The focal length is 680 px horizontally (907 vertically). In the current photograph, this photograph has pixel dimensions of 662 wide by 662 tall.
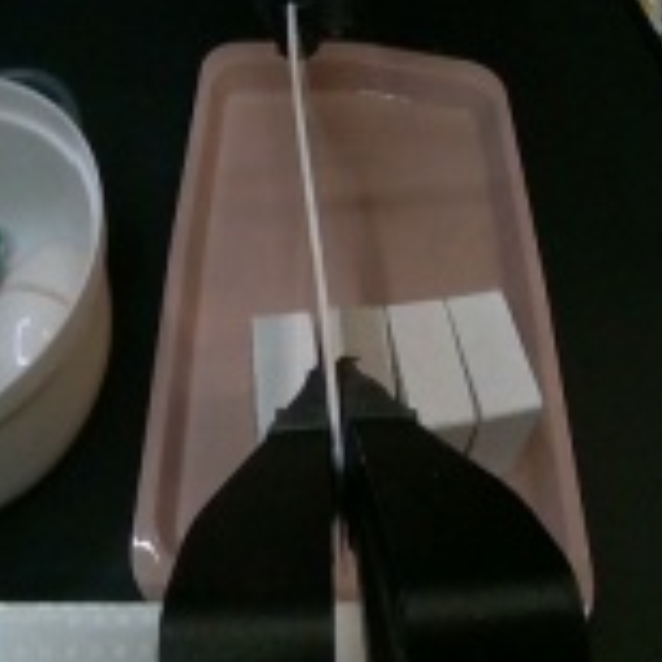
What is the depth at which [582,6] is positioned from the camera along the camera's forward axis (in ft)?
1.246

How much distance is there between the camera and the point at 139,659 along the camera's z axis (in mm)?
174

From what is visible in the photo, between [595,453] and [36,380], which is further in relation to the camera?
[595,453]

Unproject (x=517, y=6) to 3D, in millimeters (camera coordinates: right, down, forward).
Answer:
(103, -135, 374)

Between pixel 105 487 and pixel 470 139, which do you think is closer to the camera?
pixel 105 487

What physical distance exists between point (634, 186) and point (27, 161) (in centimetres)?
26.6

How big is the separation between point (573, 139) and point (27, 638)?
28.4 centimetres

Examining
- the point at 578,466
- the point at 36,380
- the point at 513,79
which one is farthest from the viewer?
the point at 513,79

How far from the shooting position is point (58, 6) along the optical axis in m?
0.336

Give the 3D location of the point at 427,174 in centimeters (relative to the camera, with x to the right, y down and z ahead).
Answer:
(4.4, -5.4, 30.8)

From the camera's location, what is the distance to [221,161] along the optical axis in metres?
0.299

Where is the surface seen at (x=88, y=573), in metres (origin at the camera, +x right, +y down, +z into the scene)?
(-0.079, 0.059, 0.216)

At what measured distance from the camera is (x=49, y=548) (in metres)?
0.218

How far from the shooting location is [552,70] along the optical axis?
1.156 feet

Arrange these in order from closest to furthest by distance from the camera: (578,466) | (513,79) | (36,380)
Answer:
(36,380) → (578,466) → (513,79)

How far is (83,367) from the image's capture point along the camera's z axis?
216 mm

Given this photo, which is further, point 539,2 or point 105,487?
point 539,2

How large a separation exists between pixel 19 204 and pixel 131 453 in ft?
0.283

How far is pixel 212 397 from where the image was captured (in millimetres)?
247

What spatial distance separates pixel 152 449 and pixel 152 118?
13.5 cm

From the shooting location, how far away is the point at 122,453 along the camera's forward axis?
9.27 inches

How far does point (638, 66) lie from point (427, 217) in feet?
0.500

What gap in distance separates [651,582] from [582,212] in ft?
0.420
